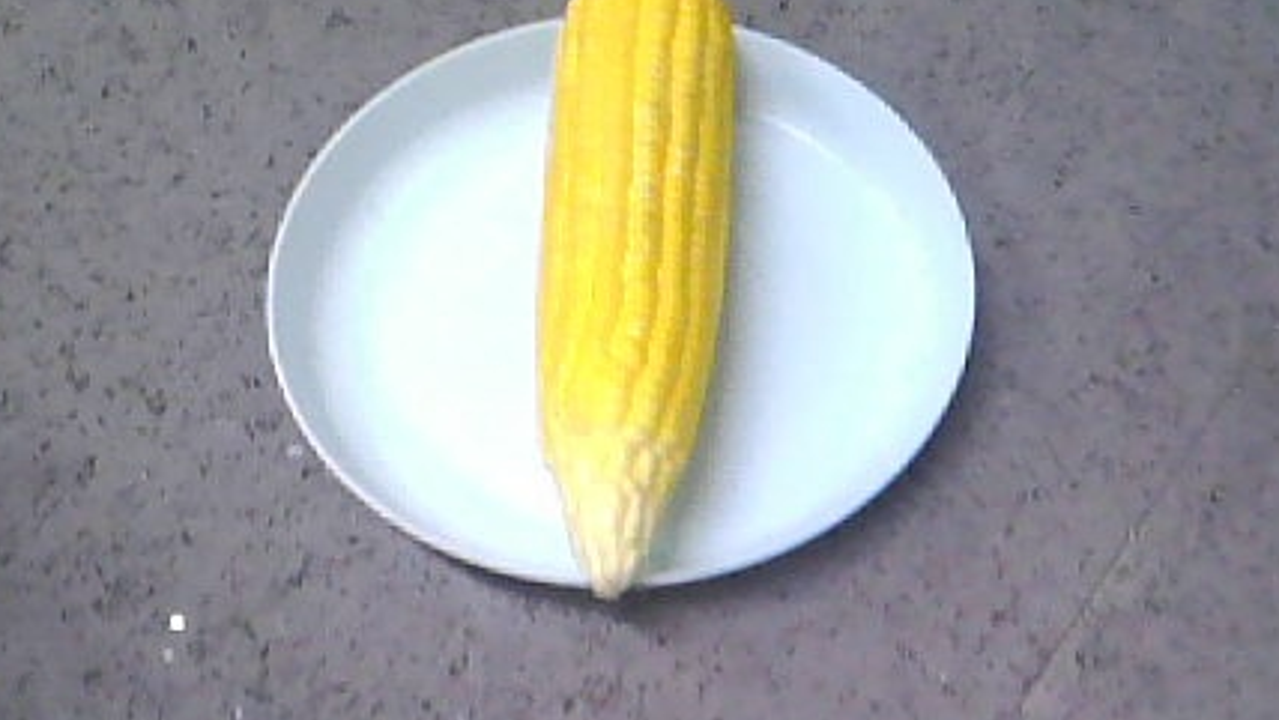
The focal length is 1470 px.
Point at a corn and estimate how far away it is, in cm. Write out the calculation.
Location: (646, 52)
Opposite edges: (543, 269), (722, 280)
Apparent size = sqrt((722 - 543)^2 + (280 - 269)^2) = 179 px
True size: about 4.4 cm
Distance = focal length * true size / apparent size = 1470 * 4.4 / 179 = 36.1 cm
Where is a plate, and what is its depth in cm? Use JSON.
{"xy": [401, 291], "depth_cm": 40.2}
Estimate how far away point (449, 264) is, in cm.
40.7
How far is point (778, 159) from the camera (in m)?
0.423
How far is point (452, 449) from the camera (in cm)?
38.1
